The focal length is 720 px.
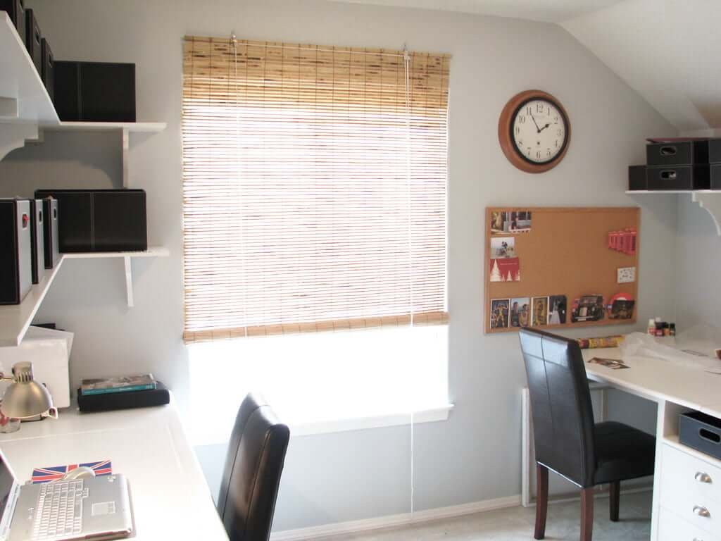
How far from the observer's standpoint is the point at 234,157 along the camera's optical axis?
9.74 feet

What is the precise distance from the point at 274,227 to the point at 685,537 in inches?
78.6

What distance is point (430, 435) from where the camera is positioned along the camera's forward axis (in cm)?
338

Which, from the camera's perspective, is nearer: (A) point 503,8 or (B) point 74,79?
(B) point 74,79

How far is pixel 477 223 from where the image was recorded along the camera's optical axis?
3365 mm

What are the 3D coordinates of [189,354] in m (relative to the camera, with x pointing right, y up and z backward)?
(-0.71, -0.35, -2.97)

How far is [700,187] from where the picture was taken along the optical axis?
3.24 metres

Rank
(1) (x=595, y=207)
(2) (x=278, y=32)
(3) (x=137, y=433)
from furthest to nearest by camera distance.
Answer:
(1) (x=595, y=207)
(2) (x=278, y=32)
(3) (x=137, y=433)

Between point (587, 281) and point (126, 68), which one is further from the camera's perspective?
point (587, 281)

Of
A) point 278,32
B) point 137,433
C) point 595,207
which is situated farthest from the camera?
point 595,207

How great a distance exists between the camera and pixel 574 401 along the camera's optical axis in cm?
281

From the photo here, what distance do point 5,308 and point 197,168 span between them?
67.8 inches

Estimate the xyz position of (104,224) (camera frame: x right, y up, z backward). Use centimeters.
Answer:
(-88, 16, -247)

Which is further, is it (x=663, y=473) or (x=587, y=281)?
(x=587, y=281)

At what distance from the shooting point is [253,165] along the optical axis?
3006 mm

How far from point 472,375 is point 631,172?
1.30 m

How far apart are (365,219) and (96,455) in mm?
1541

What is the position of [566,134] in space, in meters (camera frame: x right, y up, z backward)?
(1.00, 0.66, -3.48)

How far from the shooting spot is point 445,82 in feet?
10.7

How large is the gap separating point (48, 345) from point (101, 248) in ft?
1.26

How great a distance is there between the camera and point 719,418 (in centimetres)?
256

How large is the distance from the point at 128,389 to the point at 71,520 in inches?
40.2

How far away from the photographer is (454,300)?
337 cm
